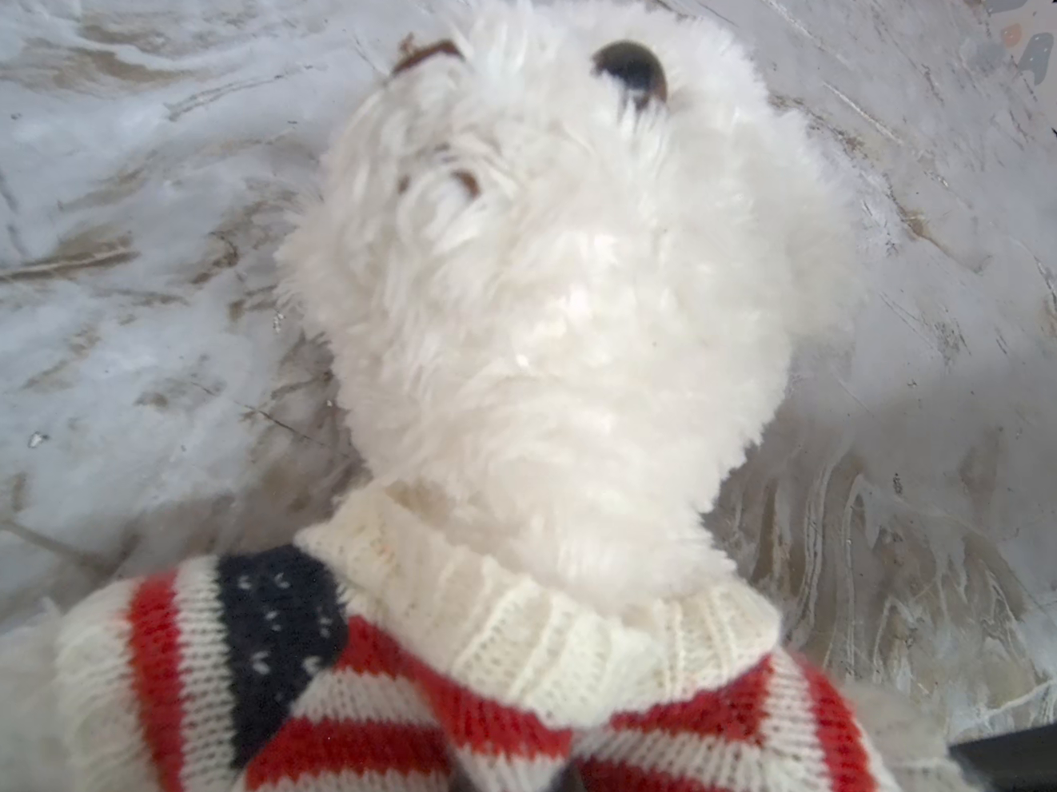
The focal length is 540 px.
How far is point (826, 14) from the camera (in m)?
0.353
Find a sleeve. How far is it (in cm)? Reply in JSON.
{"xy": [189, 658], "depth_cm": 8.6}
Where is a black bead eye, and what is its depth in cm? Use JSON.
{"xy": [627, 59], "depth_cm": 9.9}
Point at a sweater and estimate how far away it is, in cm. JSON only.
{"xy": [285, 688], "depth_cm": 8.5}
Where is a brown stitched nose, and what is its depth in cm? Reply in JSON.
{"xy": [445, 45], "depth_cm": 8.7}
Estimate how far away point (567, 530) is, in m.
0.087
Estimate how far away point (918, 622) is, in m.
0.227
